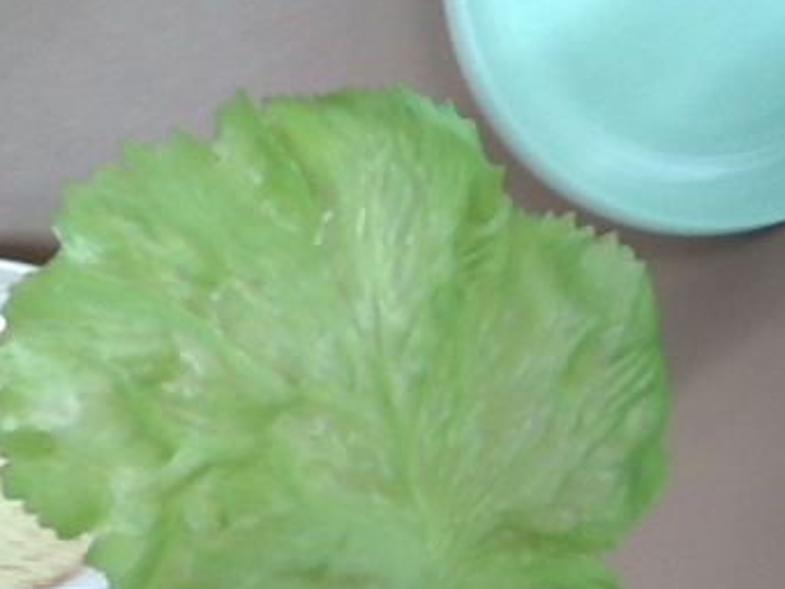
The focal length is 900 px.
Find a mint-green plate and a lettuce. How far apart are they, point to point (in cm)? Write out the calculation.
Mint-green plate: at (709, 33), depth ≈ 33.0 cm
Lettuce: at (340, 398), depth ≈ 13.6 cm
Offset across the image ≈ 18.0 cm
Depth offset = 33.0 − 13.6 = 19.4 cm
Straight-line distance = √(offset across the image² + depth offset²) = √(18.0² + 19.4²) = 26.5 cm
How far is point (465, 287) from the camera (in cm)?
14.0
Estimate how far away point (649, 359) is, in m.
0.147
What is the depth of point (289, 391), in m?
0.136
